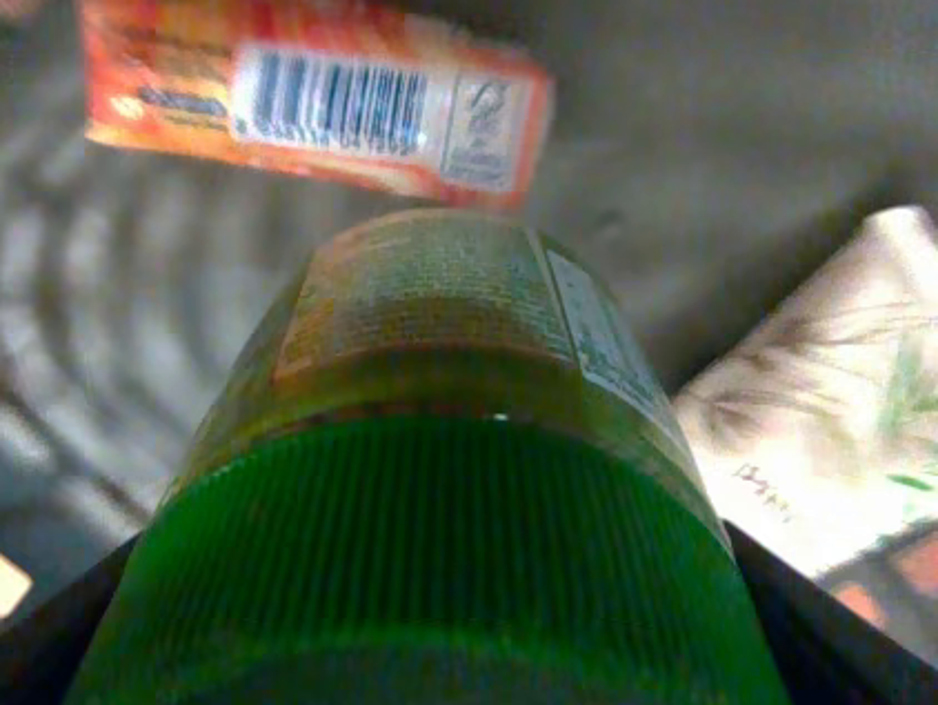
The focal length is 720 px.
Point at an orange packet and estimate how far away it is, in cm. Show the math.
Location: (312, 96)
Edge pixels: (83, 44), (548, 123)
Span in the image = √((548 - 83)² + (123 - 44)²) = 472 px
Physical span ≈ 7.5 cm
Distance = focal length · physical span / span in the image = 720 · 7.5 / 472 = 11.4 cm
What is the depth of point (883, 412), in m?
0.167
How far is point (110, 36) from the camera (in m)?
0.111
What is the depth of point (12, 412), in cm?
19.6
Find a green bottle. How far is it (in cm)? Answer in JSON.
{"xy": [441, 461], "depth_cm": 6.5}
